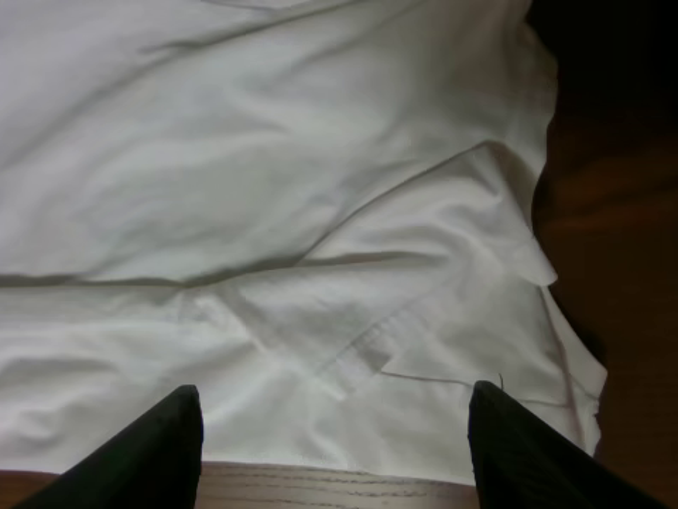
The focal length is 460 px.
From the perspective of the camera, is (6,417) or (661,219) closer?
(661,219)

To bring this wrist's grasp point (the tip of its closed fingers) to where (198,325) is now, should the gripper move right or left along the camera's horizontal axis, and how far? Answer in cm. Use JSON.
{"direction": "left", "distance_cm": 8.0}

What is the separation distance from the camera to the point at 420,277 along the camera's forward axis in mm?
238

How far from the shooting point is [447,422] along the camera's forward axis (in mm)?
251

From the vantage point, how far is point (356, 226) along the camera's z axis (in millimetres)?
240

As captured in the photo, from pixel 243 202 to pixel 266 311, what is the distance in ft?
0.204

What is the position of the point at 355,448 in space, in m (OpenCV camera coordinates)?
(0.009, 0.110, 0.259)

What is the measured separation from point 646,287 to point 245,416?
227 millimetres

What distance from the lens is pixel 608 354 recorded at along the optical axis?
0.238m

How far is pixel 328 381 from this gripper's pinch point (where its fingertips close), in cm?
15.3

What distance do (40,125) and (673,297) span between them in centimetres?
36.3

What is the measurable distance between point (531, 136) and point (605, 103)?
1.64 inches

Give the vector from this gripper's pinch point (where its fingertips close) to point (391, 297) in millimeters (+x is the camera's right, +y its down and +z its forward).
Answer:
(29, -12, 146)

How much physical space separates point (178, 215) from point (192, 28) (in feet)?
0.337

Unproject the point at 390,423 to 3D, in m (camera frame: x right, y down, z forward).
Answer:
(0.029, 0.094, 0.255)

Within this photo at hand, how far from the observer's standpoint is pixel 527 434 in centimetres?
7.1

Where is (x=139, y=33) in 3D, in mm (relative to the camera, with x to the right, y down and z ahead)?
(-112, -124, 252)

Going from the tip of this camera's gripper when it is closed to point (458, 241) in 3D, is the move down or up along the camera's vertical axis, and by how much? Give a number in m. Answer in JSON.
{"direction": "up", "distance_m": 0.041}

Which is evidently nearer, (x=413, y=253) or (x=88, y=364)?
(x=413, y=253)

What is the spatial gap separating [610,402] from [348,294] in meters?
0.148

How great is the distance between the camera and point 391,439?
255mm

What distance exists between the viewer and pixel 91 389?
0.930ft

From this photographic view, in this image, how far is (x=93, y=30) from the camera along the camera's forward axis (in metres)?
0.256

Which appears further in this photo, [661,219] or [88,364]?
[88,364]

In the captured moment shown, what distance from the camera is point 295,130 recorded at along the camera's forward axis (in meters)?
0.244
